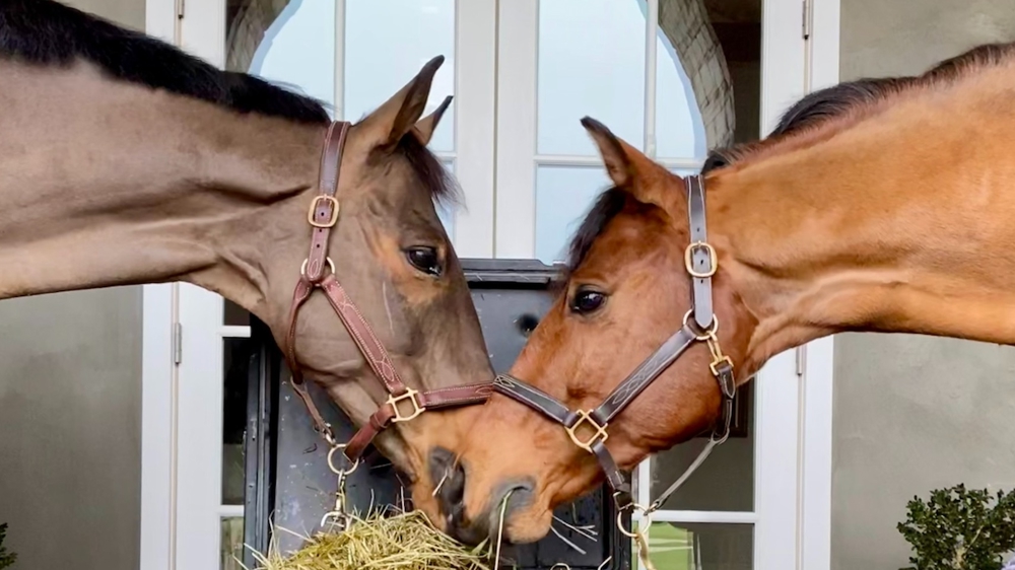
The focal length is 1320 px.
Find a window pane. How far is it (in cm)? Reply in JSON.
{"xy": [234, 418], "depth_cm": 297.3}
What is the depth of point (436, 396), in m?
1.959
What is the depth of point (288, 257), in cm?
195.3
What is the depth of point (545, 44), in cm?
295.4
